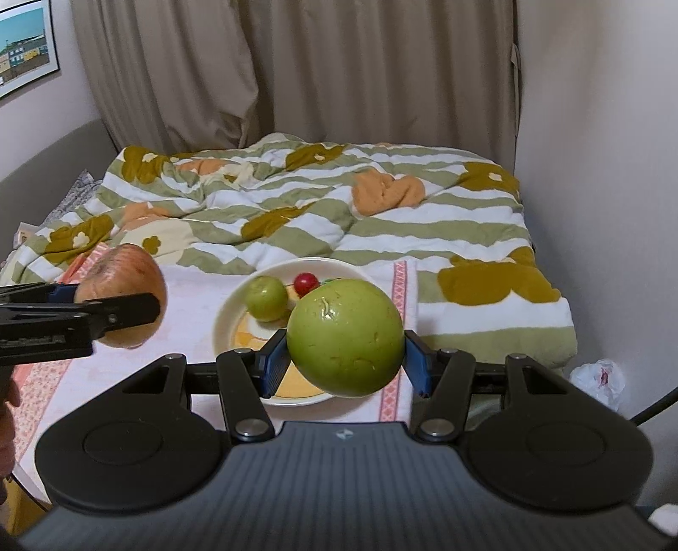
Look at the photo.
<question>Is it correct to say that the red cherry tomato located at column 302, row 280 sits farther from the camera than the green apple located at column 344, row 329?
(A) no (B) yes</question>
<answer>(B)</answer>
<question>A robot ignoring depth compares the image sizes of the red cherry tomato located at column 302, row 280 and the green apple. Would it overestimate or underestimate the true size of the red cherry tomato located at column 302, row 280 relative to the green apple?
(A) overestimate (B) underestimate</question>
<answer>(B)</answer>
